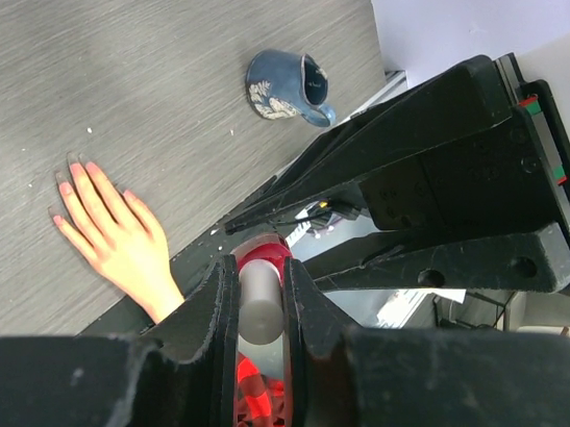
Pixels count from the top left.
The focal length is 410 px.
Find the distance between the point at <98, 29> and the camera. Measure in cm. ~40.3 centimeters.
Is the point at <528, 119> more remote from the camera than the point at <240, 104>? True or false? False.
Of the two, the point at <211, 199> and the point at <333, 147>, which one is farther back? The point at <211, 199>.
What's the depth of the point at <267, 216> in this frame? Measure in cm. ~17.7 centimeters.
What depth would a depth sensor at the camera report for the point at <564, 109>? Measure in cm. ~13.5 centimeters.
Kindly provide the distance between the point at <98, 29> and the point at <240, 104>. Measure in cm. ~19.8 centimeters.
